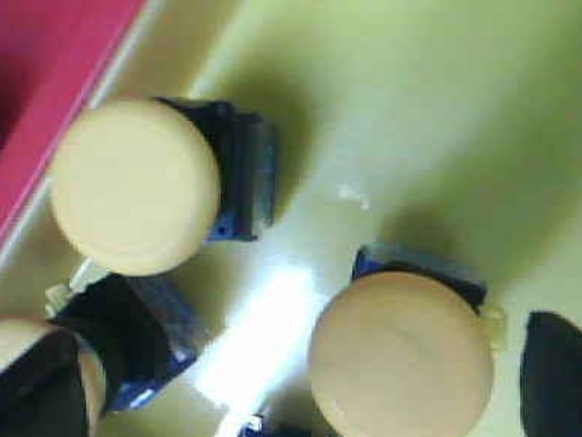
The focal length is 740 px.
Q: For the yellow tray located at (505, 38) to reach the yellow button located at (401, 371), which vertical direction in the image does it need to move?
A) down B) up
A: A) down
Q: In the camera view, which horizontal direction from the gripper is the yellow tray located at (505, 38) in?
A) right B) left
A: A) right
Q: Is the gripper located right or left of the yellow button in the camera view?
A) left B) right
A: A) left
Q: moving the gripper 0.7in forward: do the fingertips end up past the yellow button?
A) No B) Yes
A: A) No
